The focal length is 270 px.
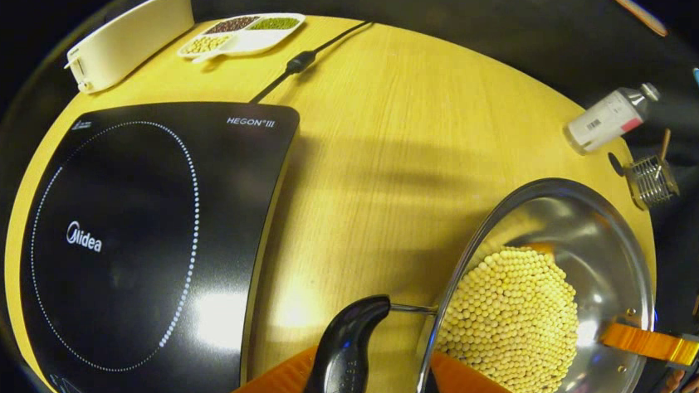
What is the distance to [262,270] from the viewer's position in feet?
0.542

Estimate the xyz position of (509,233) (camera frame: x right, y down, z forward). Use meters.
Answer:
(0.124, 0.028, 0.177)

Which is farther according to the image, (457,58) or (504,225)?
(457,58)

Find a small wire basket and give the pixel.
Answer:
(651, 180)

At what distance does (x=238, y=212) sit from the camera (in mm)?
136

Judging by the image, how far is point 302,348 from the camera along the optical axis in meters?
0.146

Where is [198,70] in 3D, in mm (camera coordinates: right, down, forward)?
(-181, -181, 248)

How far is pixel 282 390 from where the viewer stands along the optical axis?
0.078 meters

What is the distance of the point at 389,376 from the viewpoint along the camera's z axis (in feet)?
0.466

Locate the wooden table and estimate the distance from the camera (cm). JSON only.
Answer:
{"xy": [382, 160], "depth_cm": 21.3}

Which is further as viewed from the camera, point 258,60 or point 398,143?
point 258,60

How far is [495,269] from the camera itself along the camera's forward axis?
7.08 inches

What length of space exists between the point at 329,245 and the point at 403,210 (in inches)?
2.44

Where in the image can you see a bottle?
[610,114]

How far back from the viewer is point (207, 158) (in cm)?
14.5

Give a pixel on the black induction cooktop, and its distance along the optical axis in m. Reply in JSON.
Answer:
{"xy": [157, 235], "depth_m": 0.123}

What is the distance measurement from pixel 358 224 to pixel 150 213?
0.463 feet

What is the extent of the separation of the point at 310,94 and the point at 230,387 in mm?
266

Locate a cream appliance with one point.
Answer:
(128, 36)

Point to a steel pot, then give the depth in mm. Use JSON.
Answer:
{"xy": [588, 243], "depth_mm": 165}

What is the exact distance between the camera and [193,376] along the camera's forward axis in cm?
9.4

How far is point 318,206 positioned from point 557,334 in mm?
245
